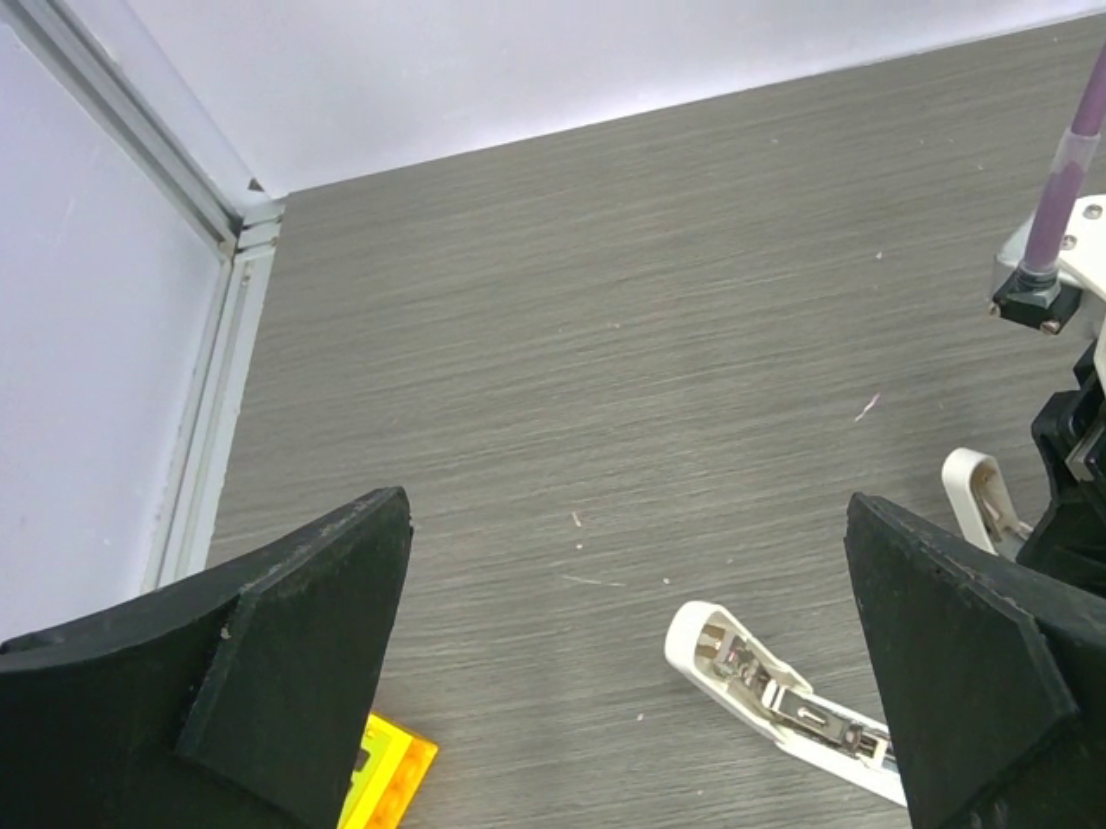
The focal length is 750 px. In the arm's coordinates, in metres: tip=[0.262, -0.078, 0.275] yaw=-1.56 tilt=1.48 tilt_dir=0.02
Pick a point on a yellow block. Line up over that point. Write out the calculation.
Yellow block: at (398, 755)
Where the gripper would land: (718, 757)
Offset right in the image ≈ -0.152 m
Offset up in the image ≈ 0.001 m
Image right, in the arm's axes = (cos(yaw), sin(yaw)) = (cos(-1.56), sin(-1.56)) = (0.011, -1.000)
Image up, in the arm's axes = (-sin(yaw), cos(yaw)) = (1.000, 0.011)
Move = offset right × image right + offset up × image up = -0.152 × (0.011, -1.000) + 0.001 × (1.000, 0.011) = (-0.001, 0.152) m
New position = tip + move = (0.262, -0.078) + (-0.001, 0.152) = (0.261, 0.074) m
Length of the move = √((-0.001)² + 0.152²) = 0.152 m
Lined up before moving (within 0.02 m)? 0.152 ≥ 0.02, so no
